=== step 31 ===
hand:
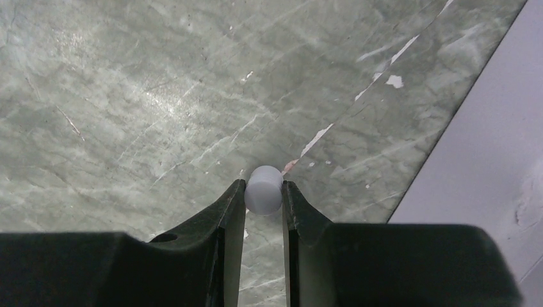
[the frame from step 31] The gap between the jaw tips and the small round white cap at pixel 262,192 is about 1.3 centimeters.
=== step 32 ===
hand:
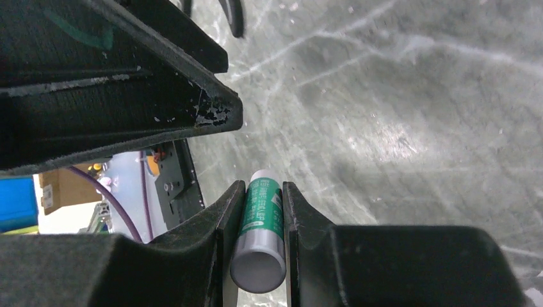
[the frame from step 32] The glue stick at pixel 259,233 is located 4.8 centimeters from the end effector's fingertips.
